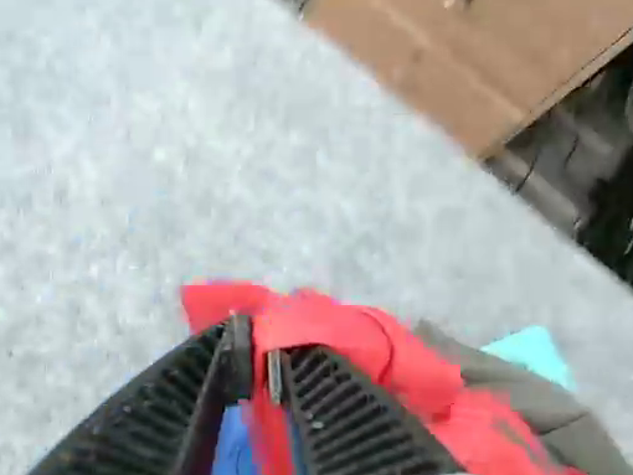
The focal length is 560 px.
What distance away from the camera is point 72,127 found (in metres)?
0.33

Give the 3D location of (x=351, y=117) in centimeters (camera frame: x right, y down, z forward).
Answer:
(2.4, -8.1, 38.1)

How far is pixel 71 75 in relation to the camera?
33.7cm

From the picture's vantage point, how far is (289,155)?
1.179 feet

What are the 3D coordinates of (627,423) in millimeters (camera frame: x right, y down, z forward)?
(188, 113, 358)

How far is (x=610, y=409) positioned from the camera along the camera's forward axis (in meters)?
0.36

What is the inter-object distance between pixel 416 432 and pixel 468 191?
0.31 meters

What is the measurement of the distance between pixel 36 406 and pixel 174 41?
0.23 meters

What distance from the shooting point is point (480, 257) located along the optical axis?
0.37 metres

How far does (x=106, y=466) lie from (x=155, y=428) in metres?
0.01

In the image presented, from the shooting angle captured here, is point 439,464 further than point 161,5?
No

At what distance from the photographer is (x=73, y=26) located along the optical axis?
1.138 feet

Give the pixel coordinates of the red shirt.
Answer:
(391, 359)

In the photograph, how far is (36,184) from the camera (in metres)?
0.31

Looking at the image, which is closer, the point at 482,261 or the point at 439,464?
the point at 439,464

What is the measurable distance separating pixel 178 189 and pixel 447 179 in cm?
17.8

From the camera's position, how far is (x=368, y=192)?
36.5 cm
